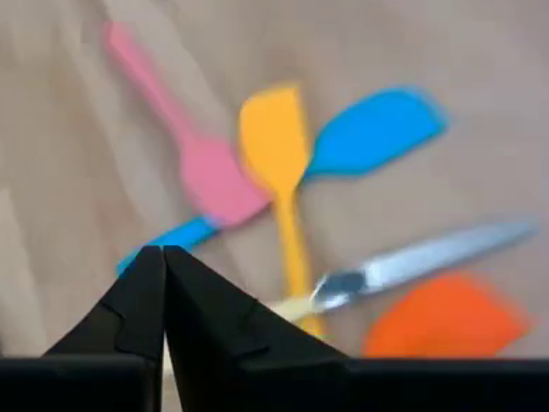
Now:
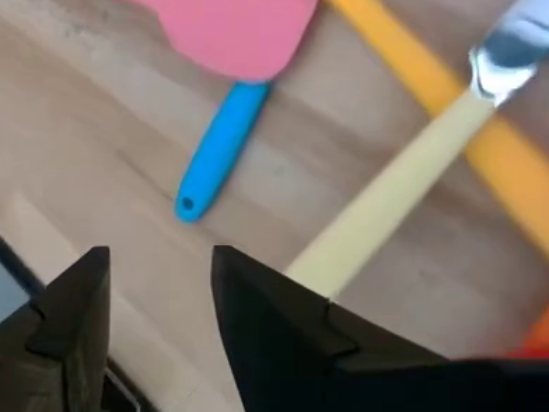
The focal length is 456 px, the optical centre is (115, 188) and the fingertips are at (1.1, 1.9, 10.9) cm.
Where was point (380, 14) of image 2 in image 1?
[294, 229]
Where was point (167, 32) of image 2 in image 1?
[180, 162]
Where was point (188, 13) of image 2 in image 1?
[199, 160]
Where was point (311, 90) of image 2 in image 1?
[238, 246]
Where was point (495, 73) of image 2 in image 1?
[327, 291]
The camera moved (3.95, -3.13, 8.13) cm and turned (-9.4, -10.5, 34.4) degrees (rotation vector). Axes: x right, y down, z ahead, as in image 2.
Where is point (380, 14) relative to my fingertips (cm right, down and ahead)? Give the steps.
Match in image 1: (294, 229)
Lens distortion: small, but the parallax is too slight for a reliable depth
Depth by eye ~ 15.6 cm
Right of the camera = (x - centre x) * depth / focal length = (380 - 115) * 15.6 / 456 = 9.1 cm
Down from the camera = (y - centre y) * depth / focal length = (14 - 188) * 15.6 / 456 = -6.0 cm
From the fingertips = (right, down, depth) - fingertips = (9.1, -6.0, 15.6) - (1.1, 1.9, 10.9) = (8.0, -7.9, 4.7) cm
If I closed now, would that point be between the fingertips? no
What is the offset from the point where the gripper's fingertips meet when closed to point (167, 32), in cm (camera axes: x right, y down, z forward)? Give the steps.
Match in image 1: (180, 162)
Lens distortion: small
Without the rotation = (180, 162) rotated by (9.4, 10.5, -34.4) degrees = (215, 27)
Parallax in x = 215 - 167 = 48 px
Pixels from centre = 215 - 115 = 100 px
Depth = (focal length * move right - pixels from centre * move ahead) / parallax = (456 * 3.95 - 100 * 8.13) / 48 = (1801.2 - 813) / 48 = 988.2 / 48 = 20.6 cm
Right of the camera = (x - centre x) * depth / focal length = (167 - 115) * 20.6 / 456 = 2.3 cm
Down from the camera = (y - centre y) * depth / focal length = (32 - 188) * 20.6 / 456 = -7.0 cm
From the fingertips = (right, down, depth) - fingertips = (2.3, -7.0, 20.6) - (1.1, 1.9, 10.9) = (1.2, -8.9, 9.7) cm
If I closed now, would that point be between the fingertips? no
